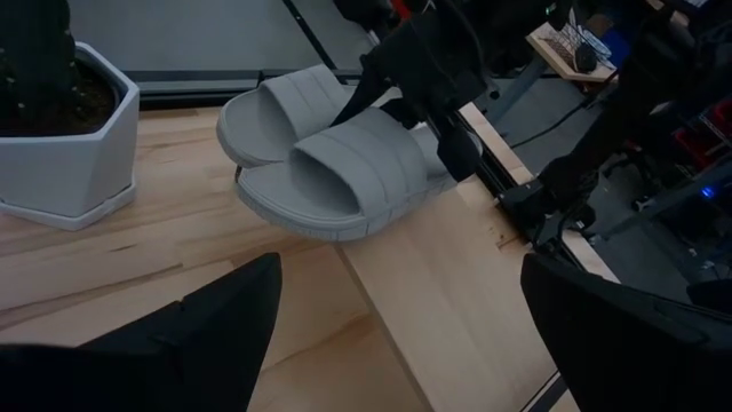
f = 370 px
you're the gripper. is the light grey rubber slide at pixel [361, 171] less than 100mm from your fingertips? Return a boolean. False
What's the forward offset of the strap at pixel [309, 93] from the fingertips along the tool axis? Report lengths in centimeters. 29cm
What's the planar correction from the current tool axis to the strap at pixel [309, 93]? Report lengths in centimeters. 7cm to the left and 4cm up
